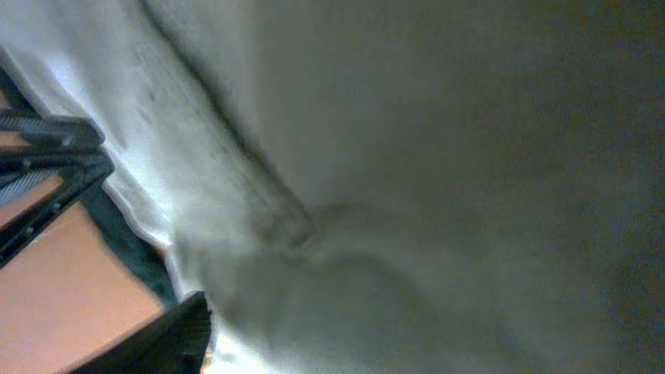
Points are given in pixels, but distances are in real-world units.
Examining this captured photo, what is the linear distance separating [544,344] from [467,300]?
2.1 cm

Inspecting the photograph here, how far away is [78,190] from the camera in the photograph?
177 millimetres

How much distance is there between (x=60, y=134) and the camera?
187 mm

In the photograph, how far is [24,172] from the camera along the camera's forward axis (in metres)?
0.16

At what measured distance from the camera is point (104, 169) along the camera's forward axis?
187mm

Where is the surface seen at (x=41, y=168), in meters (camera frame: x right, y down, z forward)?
(-0.142, -0.008, 0.165)

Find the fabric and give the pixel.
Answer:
[436, 156]

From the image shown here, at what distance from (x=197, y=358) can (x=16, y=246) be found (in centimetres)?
14.0

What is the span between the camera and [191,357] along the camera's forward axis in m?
0.08

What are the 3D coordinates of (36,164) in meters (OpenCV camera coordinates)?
(-0.143, -0.010, 0.163)

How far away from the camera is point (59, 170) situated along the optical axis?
0.17 meters

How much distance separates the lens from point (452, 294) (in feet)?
0.33

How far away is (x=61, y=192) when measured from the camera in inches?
6.74
